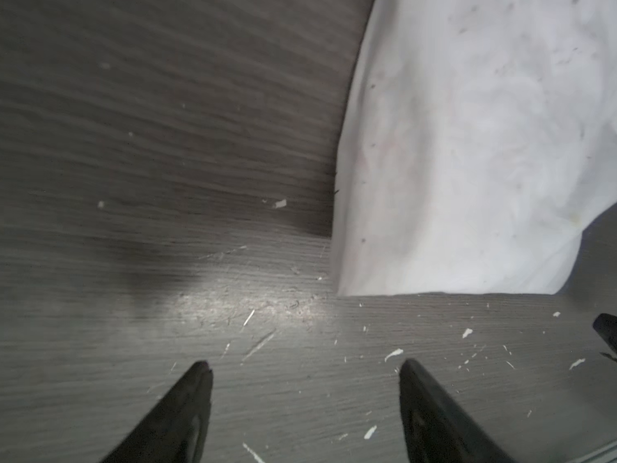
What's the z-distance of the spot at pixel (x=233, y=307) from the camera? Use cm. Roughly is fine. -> 13 centimetres
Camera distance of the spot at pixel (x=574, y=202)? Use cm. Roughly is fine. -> 17 centimetres
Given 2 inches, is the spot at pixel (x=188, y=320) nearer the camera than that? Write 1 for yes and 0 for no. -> 0
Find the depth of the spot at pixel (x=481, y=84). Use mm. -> 121 millimetres
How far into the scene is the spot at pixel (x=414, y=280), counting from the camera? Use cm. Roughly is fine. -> 13 centimetres
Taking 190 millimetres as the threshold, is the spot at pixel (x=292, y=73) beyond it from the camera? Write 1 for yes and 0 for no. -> 0
